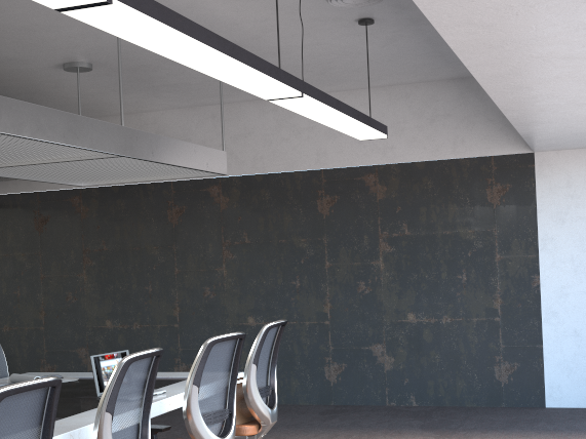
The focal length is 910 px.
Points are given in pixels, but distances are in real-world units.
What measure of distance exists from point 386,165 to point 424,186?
1.51ft

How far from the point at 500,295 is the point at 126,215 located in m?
4.34

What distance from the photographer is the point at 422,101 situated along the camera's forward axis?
373 inches

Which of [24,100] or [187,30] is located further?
[24,100]

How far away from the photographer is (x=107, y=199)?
10.7 metres

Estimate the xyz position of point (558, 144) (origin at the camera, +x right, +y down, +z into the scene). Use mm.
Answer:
(2462, -696, 8474)

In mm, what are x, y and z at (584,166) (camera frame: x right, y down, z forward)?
(2849, -514, 8934)

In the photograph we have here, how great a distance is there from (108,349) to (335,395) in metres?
2.80

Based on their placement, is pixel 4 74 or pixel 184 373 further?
pixel 4 74

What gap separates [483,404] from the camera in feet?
30.1

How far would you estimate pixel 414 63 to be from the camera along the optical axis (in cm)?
851

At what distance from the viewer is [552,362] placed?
897 centimetres

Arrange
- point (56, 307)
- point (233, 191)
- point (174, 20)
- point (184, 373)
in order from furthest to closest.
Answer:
point (56, 307), point (233, 191), point (184, 373), point (174, 20)

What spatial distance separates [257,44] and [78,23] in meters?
1.54

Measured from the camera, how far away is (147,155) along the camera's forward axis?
6184 mm

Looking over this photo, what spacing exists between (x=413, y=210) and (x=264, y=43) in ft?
9.26

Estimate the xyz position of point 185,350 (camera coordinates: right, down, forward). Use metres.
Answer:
(-1.22, 1.49, 10.29)

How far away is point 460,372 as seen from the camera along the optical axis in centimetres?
927

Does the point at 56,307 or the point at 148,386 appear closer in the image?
the point at 148,386

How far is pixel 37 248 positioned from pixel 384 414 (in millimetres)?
4745

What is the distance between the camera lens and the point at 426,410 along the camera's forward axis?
358 inches

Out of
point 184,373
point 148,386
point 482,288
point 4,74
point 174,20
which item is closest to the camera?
point 174,20

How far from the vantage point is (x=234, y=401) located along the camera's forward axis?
551 centimetres
